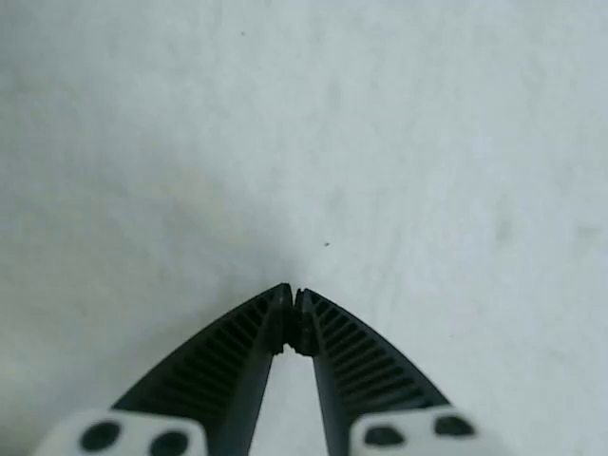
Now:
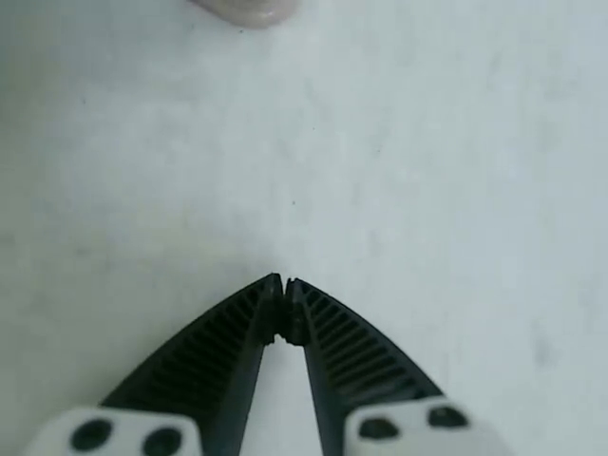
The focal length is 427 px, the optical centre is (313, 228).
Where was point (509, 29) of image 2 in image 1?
out of view
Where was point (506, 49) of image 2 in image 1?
out of view
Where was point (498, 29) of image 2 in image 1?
out of view
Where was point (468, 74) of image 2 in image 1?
out of view
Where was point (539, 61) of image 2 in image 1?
out of view
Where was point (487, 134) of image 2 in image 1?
out of view
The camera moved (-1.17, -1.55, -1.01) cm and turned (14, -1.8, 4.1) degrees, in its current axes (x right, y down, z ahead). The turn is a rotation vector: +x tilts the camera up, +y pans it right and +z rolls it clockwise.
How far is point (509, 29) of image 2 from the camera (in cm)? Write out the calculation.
In image 1: out of view, so can't triangulate
Estimated depth ≈ 19.4 cm
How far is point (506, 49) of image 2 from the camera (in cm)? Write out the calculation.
In image 1: out of view, so can't triangulate
Estimated depth ≈ 19.3 cm
